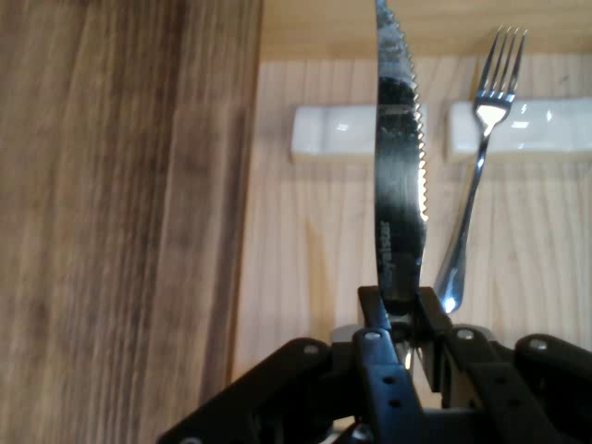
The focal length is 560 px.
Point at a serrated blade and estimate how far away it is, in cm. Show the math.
Location: (400, 173)
Edge pixels: (375, 157), (423, 157)
Size in pixels = 423 − 375 = 48 px
Physical size ≈ 1.4 cm
Distance = focal length × physical size / size in pixels = 560 × 1.4 / 48 = 16.3 cm
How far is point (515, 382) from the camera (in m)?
0.11
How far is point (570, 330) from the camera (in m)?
0.40
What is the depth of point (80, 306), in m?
0.35
